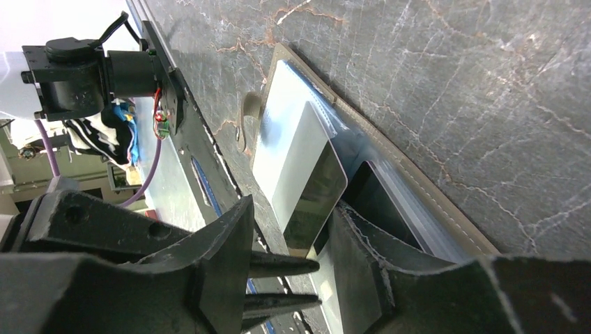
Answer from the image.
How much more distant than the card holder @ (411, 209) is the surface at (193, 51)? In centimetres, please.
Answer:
20.2
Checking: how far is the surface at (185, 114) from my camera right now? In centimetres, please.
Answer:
38.0
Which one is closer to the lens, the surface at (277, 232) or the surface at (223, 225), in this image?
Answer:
surface at (223, 225)
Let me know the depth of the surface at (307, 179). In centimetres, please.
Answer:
15.1
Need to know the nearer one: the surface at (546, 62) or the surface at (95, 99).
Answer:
surface at (546, 62)
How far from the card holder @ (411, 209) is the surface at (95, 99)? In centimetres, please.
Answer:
40.2
